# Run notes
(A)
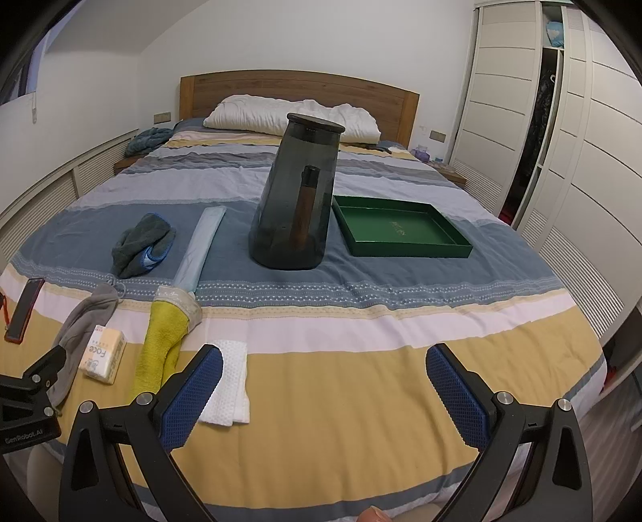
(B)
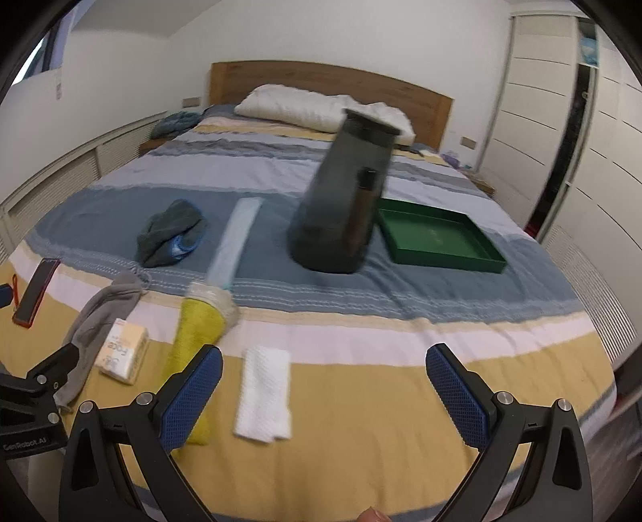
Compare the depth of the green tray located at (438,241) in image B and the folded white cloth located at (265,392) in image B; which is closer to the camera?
the folded white cloth

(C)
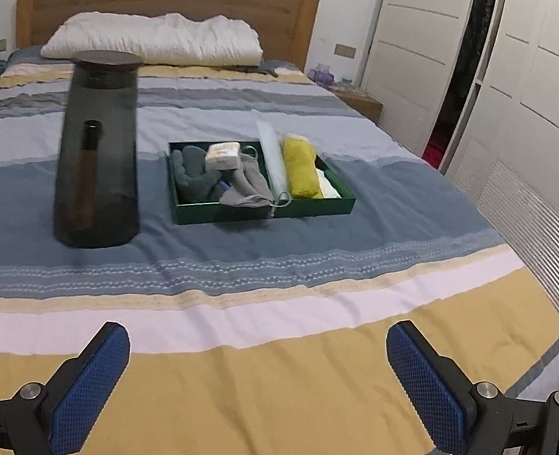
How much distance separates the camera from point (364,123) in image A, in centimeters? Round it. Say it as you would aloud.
one hundred thirty-eight centimetres

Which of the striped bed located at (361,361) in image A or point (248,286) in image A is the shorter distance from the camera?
the striped bed located at (361,361) in image A

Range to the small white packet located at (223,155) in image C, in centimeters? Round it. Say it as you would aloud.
fifty-four centimetres

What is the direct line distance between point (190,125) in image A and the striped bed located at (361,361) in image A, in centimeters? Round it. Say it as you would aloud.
one hundred ninety-three centimetres

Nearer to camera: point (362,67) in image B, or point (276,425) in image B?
point (276,425) in image B

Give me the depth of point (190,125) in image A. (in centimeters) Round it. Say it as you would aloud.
one hundred forty centimetres

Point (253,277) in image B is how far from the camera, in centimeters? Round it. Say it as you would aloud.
forty centimetres

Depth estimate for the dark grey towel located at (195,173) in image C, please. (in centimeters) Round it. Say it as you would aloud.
fifty-three centimetres

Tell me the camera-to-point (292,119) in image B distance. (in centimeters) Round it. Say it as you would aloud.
one hundred twenty-nine centimetres

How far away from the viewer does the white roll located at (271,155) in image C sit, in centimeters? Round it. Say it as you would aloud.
sixty-four centimetres

